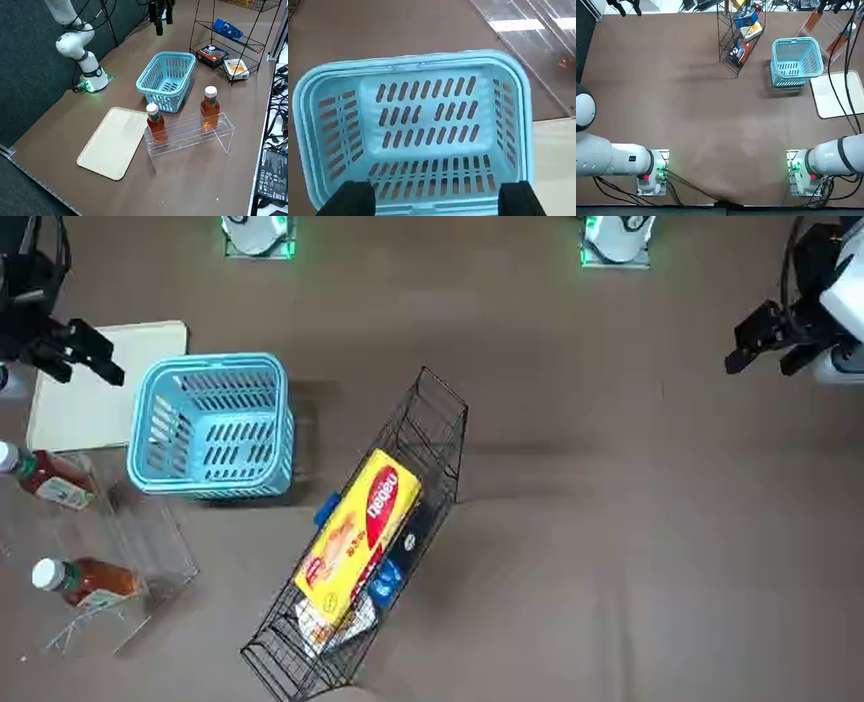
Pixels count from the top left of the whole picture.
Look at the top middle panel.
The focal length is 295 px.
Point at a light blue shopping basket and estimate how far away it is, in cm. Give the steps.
Position in the image: (412, 67)
Edge pixels: (298, 146), (533, 129)
Apparent size = sqrt((533 - 298)^2 + (146 - 129)^2) = 236 px
Real size ≈ 32.3 cm
Distance = focal length * real size / apparent size = 295 * 32.3 / 236 = 40.4 cm
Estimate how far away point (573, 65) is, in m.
0.560
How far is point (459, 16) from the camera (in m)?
0.549
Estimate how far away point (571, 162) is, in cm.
59.0
